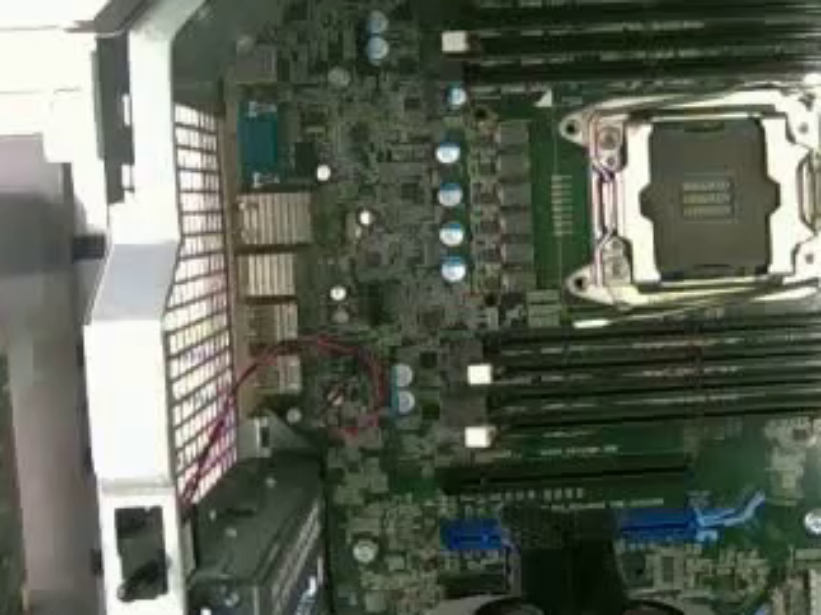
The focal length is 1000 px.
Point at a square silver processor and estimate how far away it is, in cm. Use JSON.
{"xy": [705, 184], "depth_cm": 35.8}
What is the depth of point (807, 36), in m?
0.36
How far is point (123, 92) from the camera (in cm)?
22.2
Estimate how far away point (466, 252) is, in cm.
35.8
